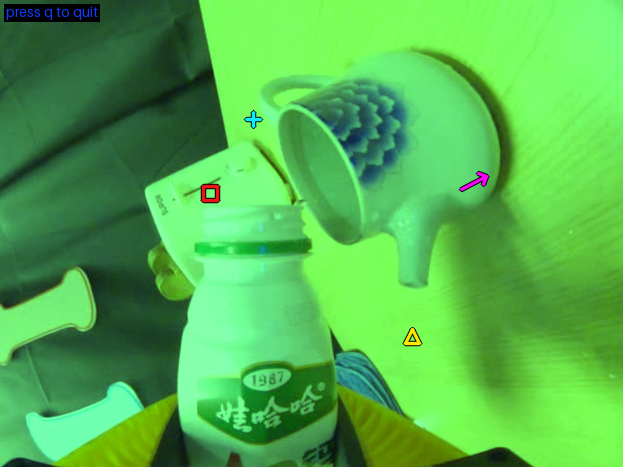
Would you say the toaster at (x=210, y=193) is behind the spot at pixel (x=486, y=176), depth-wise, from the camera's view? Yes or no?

yes

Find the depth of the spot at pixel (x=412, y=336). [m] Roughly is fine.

0.31m

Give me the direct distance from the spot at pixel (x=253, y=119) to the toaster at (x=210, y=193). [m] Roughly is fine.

0.13m

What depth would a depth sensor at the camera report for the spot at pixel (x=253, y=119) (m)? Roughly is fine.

0.41m

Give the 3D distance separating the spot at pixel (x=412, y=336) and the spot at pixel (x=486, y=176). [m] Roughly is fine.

0.23m

